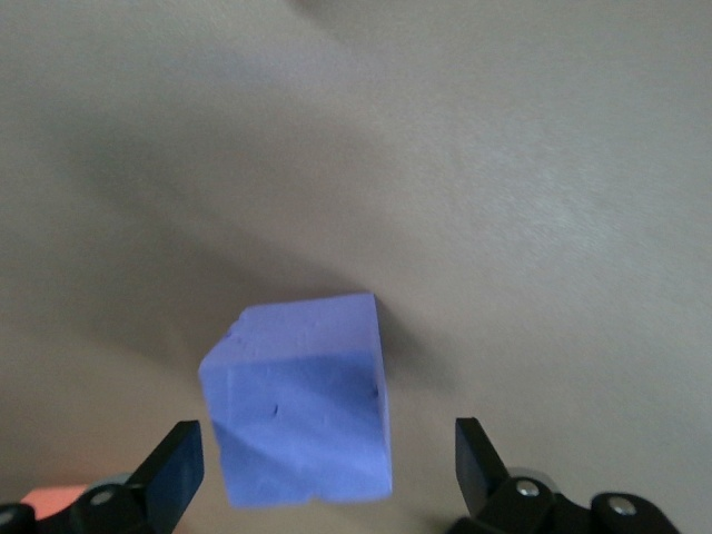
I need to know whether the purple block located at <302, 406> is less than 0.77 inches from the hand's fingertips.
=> No
